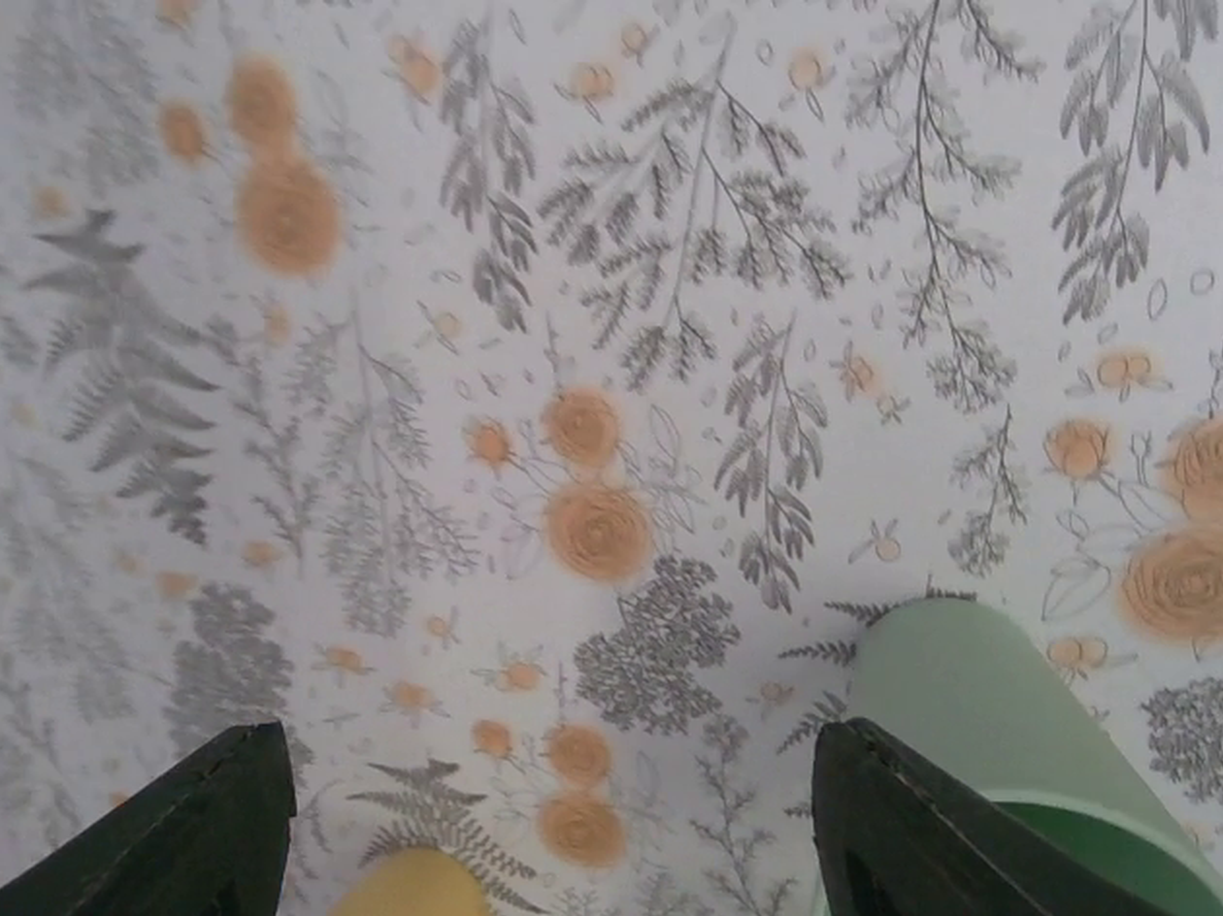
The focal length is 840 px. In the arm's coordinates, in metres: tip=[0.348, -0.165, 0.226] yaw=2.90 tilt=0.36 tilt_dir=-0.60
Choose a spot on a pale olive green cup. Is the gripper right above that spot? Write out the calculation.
Pale olive green cup: pixel (959, 687)
Spot straight below the gripper: (755, 377)
Gap right in the picture ≈ 0.064 m
Gap up in the picture ≈ -0.062 m
Picture right, in the arm's axes = (cos(yaw), sin(yaw)) = (cos(2.90), sin(2.90)) = (-0.971, 0.239)
Picture up, in the arm's axes = (-sin(yaw), cos(yaw)) = (-0.239, -0.971)
Move = gap right × picture right + gap up × picture up = 0.064 × (-0.971, 0.239) + (-0.062) × (-0.239, -0.971) = (-0.047, 0.075) m
Goal = tip + move = (0.348, -0.165) + (-0.047, 0.075) = (0.301, -0.090) m
Distance to move = √((-0.047)² + 0.075²) = 0.089 m
Lined up (within 0.02 m)? 0.089 ≥ 0.02, so no
